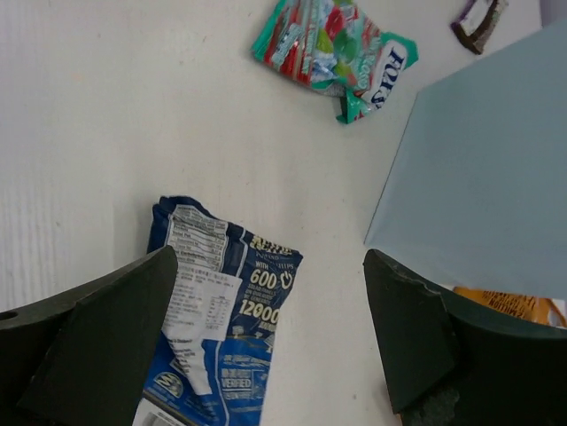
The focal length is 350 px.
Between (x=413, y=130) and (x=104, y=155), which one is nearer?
(x=104, y=155)

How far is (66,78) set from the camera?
0.27 meters

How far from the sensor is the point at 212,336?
261 millimetres

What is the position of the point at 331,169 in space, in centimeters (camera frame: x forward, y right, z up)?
(36.4, 5.0, 5.1)

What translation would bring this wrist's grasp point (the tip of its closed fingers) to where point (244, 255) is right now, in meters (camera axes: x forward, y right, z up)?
(0.126, -0.025, -0.013)

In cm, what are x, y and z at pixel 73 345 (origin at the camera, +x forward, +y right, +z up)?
(7.8, -4.8, -2.9)

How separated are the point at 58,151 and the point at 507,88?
0.36 m

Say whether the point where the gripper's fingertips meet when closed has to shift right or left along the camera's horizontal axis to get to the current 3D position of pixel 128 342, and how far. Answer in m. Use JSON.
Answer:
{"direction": "left", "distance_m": 0.042}

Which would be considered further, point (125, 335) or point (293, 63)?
point (293, 63)

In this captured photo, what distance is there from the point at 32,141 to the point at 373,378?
0.38 m

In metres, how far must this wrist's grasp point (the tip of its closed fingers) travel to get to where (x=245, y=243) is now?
0.14

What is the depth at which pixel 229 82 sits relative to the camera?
0.32 metres

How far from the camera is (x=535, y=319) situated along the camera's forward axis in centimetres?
40.9

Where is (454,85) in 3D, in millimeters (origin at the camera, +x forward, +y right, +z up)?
(349, 174, 134)

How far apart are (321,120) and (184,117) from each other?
0.14 m

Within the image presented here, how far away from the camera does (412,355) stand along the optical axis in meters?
0.10

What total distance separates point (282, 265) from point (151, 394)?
137mm

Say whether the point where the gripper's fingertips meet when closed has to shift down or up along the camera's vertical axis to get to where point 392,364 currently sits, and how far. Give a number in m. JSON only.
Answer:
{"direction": "down", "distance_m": 0.031}

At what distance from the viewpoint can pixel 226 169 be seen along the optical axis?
0.32m

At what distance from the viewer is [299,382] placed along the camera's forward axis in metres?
0.33

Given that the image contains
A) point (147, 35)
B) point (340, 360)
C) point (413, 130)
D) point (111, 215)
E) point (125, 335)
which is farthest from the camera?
point (413, 130)

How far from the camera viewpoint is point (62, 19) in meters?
0.27

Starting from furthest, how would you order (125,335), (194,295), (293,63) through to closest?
(293,63) → (194,295) → (125,335)

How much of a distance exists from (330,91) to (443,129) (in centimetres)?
11.9

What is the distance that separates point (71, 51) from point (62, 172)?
0.318 feet

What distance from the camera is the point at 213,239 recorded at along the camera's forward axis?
261 mm
